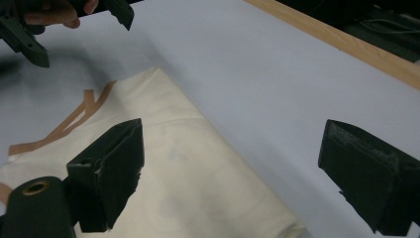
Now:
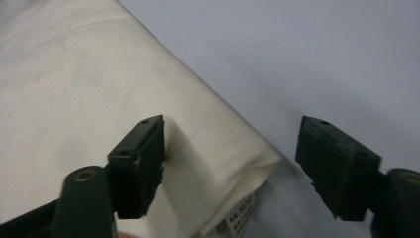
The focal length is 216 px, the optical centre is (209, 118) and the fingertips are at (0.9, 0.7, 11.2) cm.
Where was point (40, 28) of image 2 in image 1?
[143, 114]
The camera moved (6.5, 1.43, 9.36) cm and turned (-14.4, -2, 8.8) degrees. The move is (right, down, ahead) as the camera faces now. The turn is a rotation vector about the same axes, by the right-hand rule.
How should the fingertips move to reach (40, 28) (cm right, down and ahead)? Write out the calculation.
Same point in image 1: (143, 114)
Lens distortion: small
With the camera's turn undone = (143, 114) rotated by (14.4, 2, -8.8) degrees = (145, 69)
Parallax in x = 145 − 40 = 105 px
Pixels from centre = 145 − 209 = -64 px
Depth = (focal length × move right − pixels from centre × move ahead) ÷ parallax = (216 × 6.5 − (-64) × 9.36) ÷ 105 = (1404 − (-599.04)) ÷ 105 = 2003.04 ÷ 105 = 19.1 cm
Right of the camera ≈ -15.2 cm
Down from the camera ≈ -8.0 cm
Offset = (right, down, depth) − fingertips = (-15.2, -8.0, 19.1) − (0.9, 0.7, 11.2) = (-16.1, -8.7, 7.9) cm
Between the fingers? no
